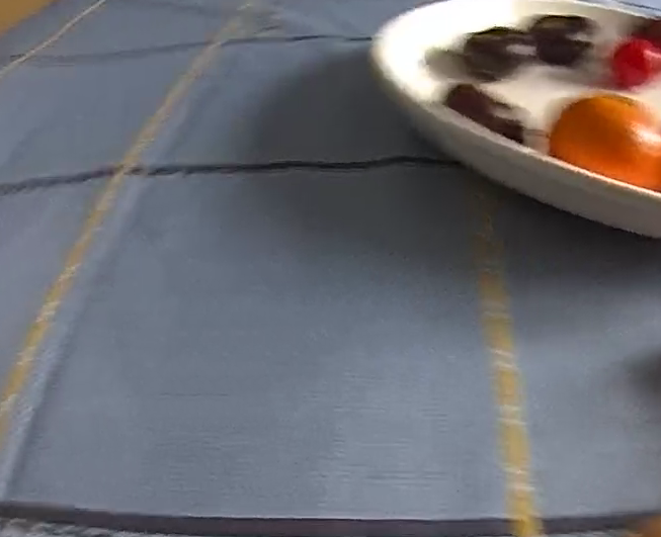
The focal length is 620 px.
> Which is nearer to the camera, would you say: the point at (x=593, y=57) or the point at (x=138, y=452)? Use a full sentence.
Weighing the point at (x=593, y=57) against the point at (x=138, y=452) for camera distance, the nearer is the point at (x=138, y=452).
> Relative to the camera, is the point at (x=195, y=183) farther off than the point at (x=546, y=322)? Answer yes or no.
Yes.
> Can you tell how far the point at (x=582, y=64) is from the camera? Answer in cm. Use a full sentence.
Looking through the camera, the point at (x=582, y=64) is about 34.6 cm away.
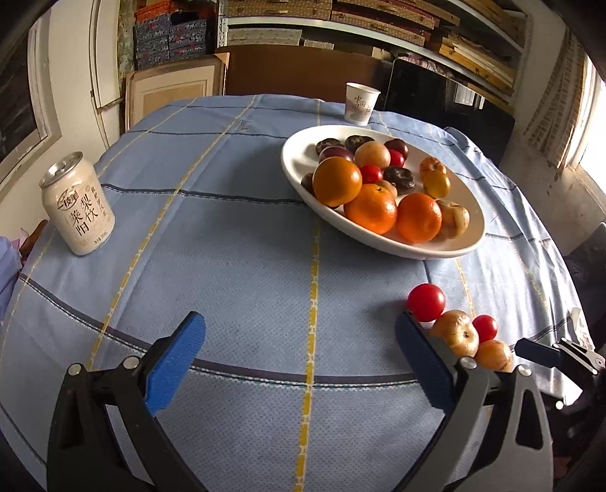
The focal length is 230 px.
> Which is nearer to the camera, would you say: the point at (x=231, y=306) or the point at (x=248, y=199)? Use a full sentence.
Weighing the point at (x=231, y=306) against the point at (x=248, y=199) for camera distance, the nearer is the point at (x=231, y=306).
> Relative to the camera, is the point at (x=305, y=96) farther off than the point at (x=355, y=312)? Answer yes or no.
Yes.
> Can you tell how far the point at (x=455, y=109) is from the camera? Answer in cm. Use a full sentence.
Looking through the camera, the point at (x=455, y=109) is about 94.8 cm away.
